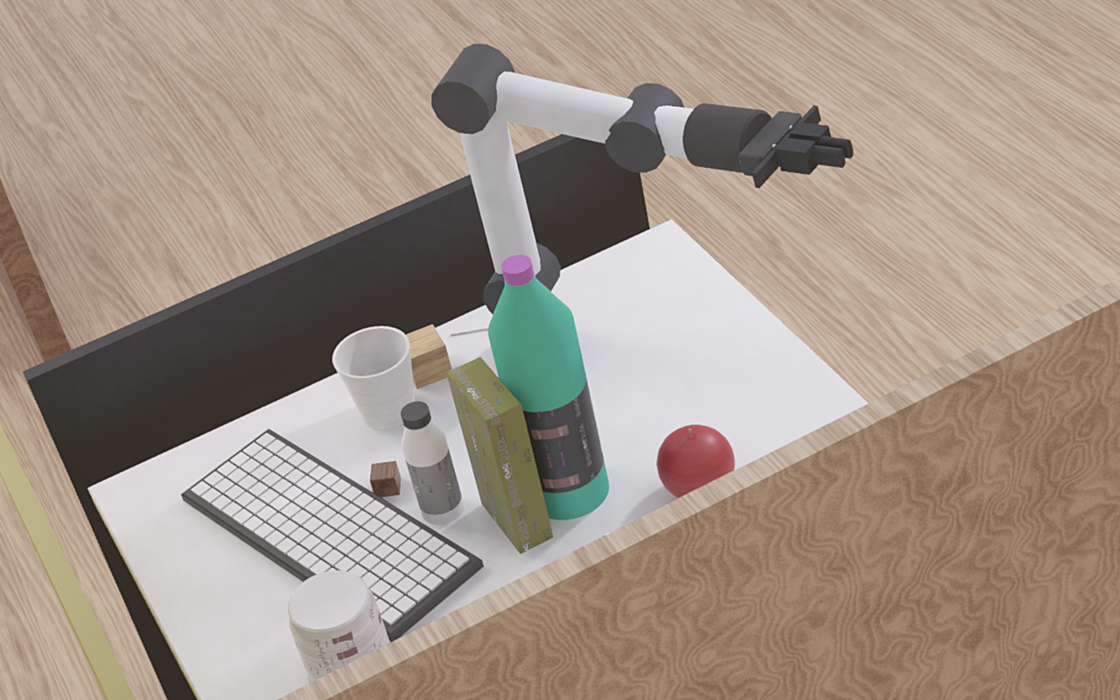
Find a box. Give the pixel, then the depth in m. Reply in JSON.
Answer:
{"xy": [500, 454], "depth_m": 2.098}

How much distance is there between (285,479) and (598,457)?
0.37m

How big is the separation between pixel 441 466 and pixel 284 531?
7.63 inches

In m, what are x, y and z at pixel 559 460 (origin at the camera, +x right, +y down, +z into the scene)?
(0.000, 0.114, 2.158)

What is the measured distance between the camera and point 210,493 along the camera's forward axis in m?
2.32

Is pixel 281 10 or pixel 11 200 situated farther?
pixel 281 10

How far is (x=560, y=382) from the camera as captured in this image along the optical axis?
6.884 ft

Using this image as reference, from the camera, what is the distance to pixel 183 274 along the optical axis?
147.96 inches

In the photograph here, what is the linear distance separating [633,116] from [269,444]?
22.13 inches

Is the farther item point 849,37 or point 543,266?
point 849,37

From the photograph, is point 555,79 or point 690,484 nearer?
point 690,484

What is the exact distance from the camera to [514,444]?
210.0 centimetres

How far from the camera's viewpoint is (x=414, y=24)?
14.089 ft

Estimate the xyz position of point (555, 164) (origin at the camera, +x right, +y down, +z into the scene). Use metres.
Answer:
(-0.006, -0.228, 2.580)

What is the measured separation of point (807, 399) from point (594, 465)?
0.870ft

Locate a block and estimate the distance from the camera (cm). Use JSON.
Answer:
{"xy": [428, 357], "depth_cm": 239.8}

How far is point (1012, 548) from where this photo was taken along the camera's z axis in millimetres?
1649

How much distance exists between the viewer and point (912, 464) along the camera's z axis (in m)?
1.54

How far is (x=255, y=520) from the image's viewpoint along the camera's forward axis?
227.0 cm
